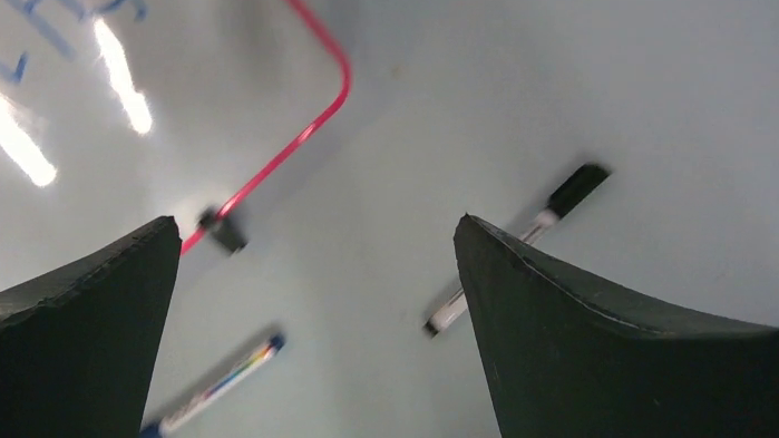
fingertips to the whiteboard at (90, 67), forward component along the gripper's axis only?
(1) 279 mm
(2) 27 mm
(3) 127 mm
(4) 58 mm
3

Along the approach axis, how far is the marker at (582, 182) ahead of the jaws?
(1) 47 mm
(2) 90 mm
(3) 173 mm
2

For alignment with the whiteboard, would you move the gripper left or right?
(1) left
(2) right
1

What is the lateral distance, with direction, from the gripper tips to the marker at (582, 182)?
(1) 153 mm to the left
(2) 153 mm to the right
2

